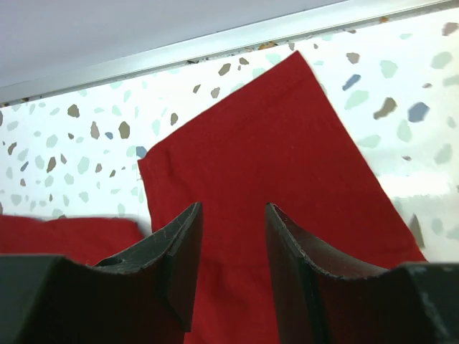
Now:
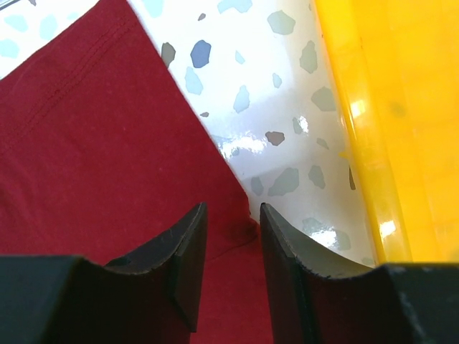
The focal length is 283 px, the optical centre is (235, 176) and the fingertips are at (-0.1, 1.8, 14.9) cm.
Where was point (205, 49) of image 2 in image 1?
[422, 109]
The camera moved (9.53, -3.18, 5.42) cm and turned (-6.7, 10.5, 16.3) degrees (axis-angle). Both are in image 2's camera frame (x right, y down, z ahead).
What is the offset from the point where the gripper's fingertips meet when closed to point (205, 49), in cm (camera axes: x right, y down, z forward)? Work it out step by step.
Match in image 1: (422, 109)
Lens distortion: small
Without the rotation = (422, 109) rotated by (6.7, -10.5, -16.3) degrees = (333, 40)
Parallax in x = 333 - 205 = 128 px
Pixels from centre = 333 - 235 = 98 px
Depth = (focal length * move right - pixels from centre * move ahead) / parallax = (283 * 9.53 - 98 * 5.42) / 128 = (2696.99 - 531.16) / 128 = 2165.83 / 128 = 16.9 cm
Right of the camera = (x - centre x) * depth / focal length = (205 - 235) * 16.9 / 283 = -1.8 cm
Down from the camera = (y - centre y) * depth / focal length = (49 - 176) * 16.9 / 283 = -7.6 cm
Offset = (right, down, depth) - fingertips = (-1.8, -7.6, 16.9) - (-0.1, 1.8, 14.9) = (-1.7, -9.4, 2.0) cm
Would closing now pinch that exact spot? no
